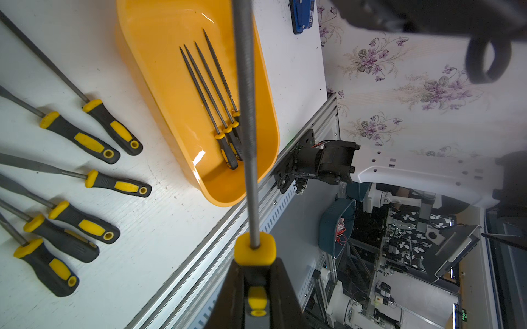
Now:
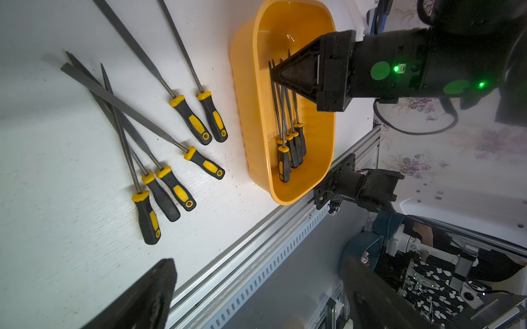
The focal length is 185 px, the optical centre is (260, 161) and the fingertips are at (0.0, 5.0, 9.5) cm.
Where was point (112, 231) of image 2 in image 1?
[3, 298]
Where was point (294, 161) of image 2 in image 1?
[240, 153]
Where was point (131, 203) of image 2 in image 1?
[16, 259]
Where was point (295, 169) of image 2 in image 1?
[242, 161]
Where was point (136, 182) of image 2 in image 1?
[15, 233]
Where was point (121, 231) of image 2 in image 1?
[17, 294]
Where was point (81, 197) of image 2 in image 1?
out of view
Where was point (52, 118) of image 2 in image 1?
out of view
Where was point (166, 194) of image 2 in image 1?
[69, 235]
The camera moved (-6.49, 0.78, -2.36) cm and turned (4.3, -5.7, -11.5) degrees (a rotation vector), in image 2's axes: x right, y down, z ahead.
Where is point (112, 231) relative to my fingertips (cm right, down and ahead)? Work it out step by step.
Same point in image 1: (3, 298)
Lens distortion: small
Corrected for the turn = (3, 298) rotated by (-4.3, 5.7, 11.5) degrees = (21, 252)
Shift in x = 21 − 112 = -91 px
Pixels from centre = 21 − 260 = -239 px
Depth = (focal length × move right − pixels from centre × move ahead) ÷ shift = (185 × (-6.49) − (-239) × (-2.36)) ÷ (-91) = (-1200.65 − 564.04) ÷ (-91) = -1764.69 ÷ (-91) = 19.4 cm
Right of the camera ≈ -15.6 cm
Down from the camera ≈ 6.9 cm
Offset = (right, down, depth) − fingertips = (-15.6, 6.9, 19.4) − (0.0, 5.0, 9.5) = (-15.6, 1.9, 9.9) cm
Is that point where the fingertips would close? no
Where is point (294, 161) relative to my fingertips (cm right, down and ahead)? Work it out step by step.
Same point in image 1: (240, 153)
Lens distortion: small
Corrected for the turn = (240, 153) rotated by (-4.3, 5.7, 11.5) degrees = (259, 165)
Shift in x = 259 − 294 = -35 px
Pixels from centre = 259 − 260 = -1 px
Depth = (focal length × move right − pixels from centre × move ahead) ÷ shift = (185 × (-6.49) − (-1) × (-2.36)) ÷ (-35) = (-1200.65 − 2.36) ÷ (-35) = -1203.01 ÷ (-35) = 34.4 cm
Right of the camera = (x − centre x) × depth ÷ focal length = (294 − 260) × 34.4 ÷ 185 = 6.3 cm
Down from the camera = (y − centre y) × depth ÷ focal length = (161 − 161) × 34.4 ÷ 185 = 0.0 cm
Offset = (right, down, depth) − fingertips = (6.3, 0.0, 34.4) − (0.0, 5.0, 9.5) = (6.3, -5.0, 24.9) cm
Is that point where the fingertips would close? no
